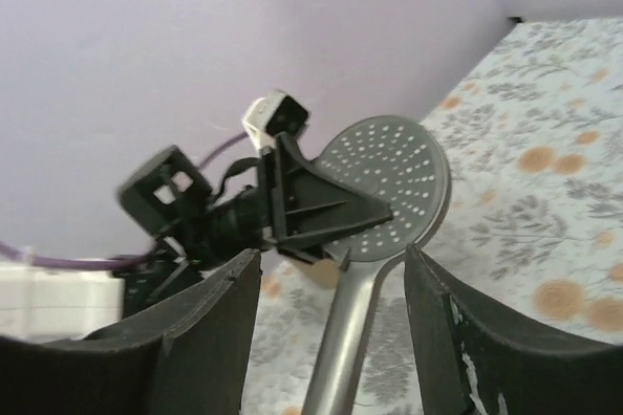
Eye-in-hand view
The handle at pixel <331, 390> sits 14.6 cm from the gripper's fingertips.
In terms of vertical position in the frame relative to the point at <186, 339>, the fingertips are further up.
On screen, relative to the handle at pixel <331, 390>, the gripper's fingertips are higher.
